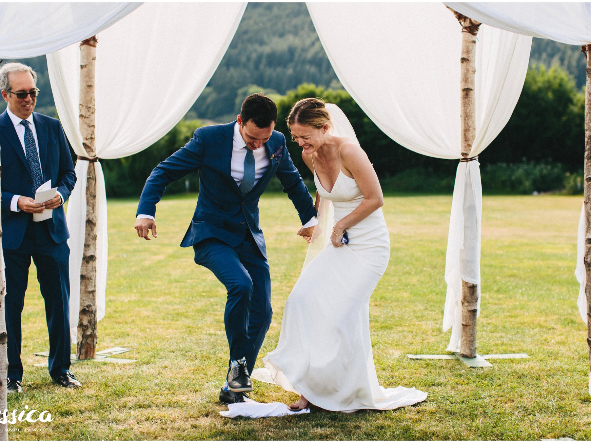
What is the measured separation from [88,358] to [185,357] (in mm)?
801

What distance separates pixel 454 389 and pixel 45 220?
302cm

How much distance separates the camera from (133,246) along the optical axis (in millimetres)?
13200

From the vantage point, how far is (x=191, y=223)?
3879mm

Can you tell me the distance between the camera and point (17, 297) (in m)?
3.81

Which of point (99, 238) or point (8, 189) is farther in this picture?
point (99, 238)

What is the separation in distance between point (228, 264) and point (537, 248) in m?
10.2

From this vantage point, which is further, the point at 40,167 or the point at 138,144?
the point at 138,144

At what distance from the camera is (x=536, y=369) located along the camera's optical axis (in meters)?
4.36

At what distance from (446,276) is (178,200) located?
83.7ft

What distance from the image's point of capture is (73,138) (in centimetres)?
460

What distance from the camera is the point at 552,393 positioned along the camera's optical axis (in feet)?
12.5

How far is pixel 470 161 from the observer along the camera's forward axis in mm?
4676

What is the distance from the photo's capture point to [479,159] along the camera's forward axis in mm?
38703

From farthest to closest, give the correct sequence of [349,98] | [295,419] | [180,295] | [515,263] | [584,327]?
1. [349,98]
2. [515,263]
3. [180,295]
4. [584,327]
5. [295,419]

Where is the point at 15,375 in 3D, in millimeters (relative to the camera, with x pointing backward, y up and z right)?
(-3803, -1033, -1886)

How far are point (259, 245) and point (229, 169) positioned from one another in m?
0.55

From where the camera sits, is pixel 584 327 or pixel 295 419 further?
pixel 584 327

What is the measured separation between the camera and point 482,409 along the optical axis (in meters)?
3.57

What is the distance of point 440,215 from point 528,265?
384 inches

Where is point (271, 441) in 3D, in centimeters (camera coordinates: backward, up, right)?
(-305, -118, -13)

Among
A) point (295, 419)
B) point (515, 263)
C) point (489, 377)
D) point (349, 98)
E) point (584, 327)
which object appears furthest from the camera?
point (349, 98)

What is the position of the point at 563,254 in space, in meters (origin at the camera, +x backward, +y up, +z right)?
(-11.36, -0.65, 5.31)
